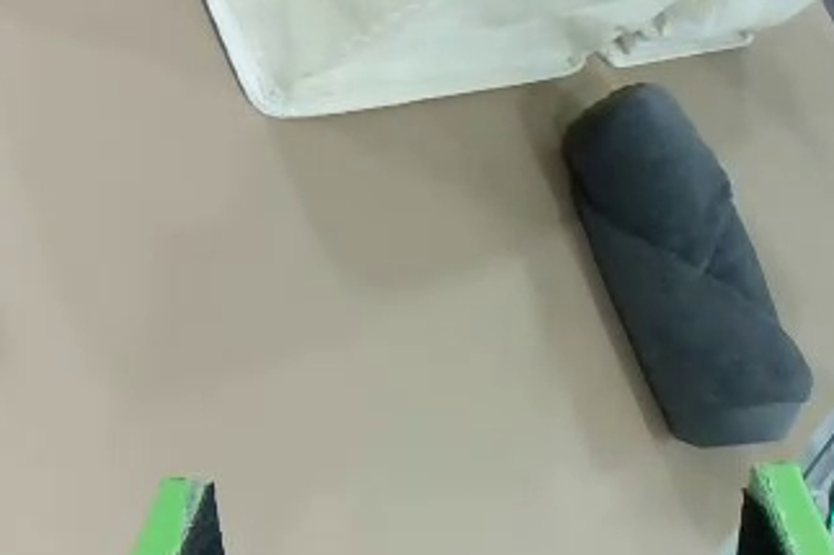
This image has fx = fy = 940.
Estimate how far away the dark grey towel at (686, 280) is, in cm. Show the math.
True size ≈ 21.1 cm
Edge pixels: (609, 98), (755, 440)
Size in the image = √((755 − 609)² + (440 − 98)²) = 372 px
Distance = focal length × true size ÷ size in the image = 940 × 21.1 ÷ 372 = 53.3 cm
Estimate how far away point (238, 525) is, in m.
0.346
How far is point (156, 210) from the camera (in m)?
0.371
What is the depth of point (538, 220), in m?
0.541
